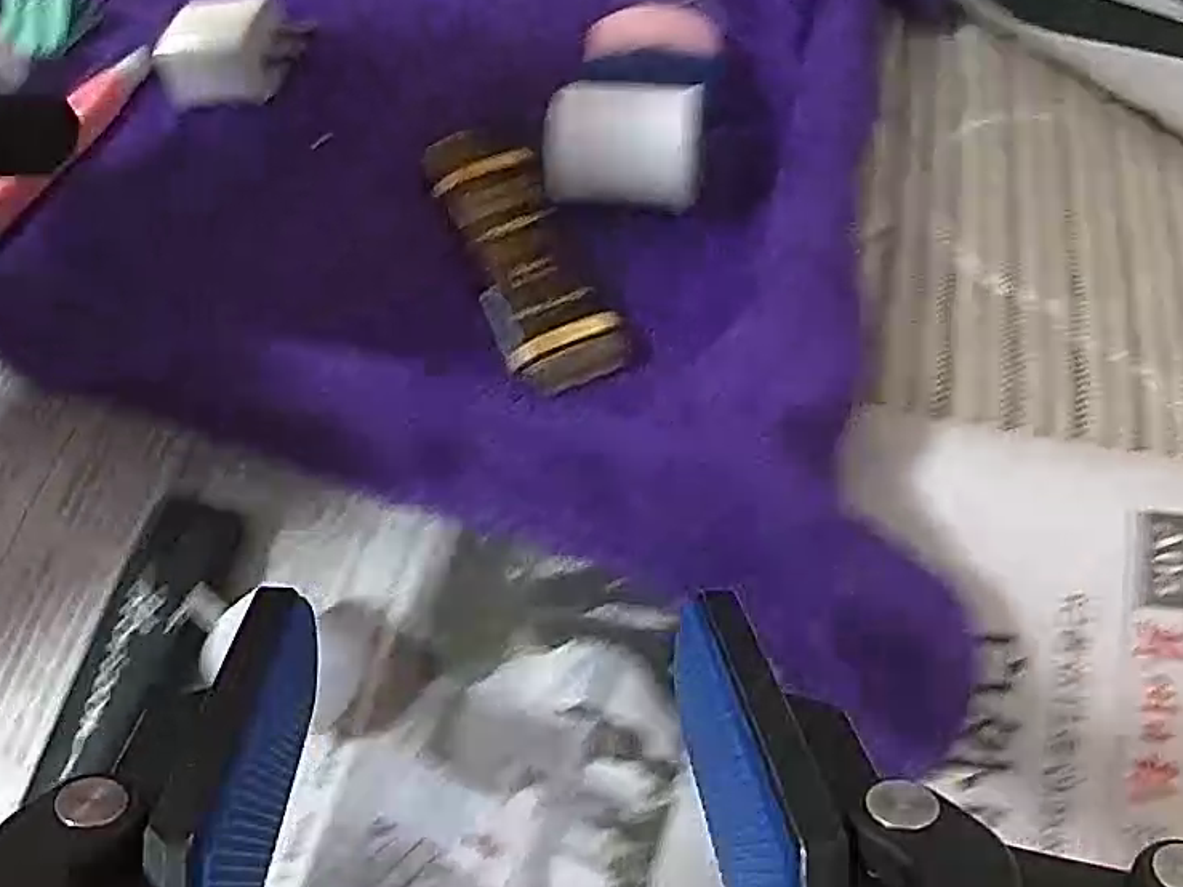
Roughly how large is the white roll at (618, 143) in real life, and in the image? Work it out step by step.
True size ≈ 3.6 cm
Opposite edges: (544, 138), (700, 149)
Size in the image = √((700 - 544)² + (149 - 138)²) = 156 px
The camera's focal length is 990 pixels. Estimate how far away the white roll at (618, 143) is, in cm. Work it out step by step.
Distance from the camera = focal length × true size / size in the image = 990 × 3.6 / 156 = 22.8 cm
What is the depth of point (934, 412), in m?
0.195
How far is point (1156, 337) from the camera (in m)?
0.197
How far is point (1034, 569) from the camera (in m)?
0.166
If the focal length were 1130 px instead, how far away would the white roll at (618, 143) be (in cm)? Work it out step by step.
Distance from the camera = focal length × true size / size in the image = 1130 × 3.6 / 156 = 26.1 cm
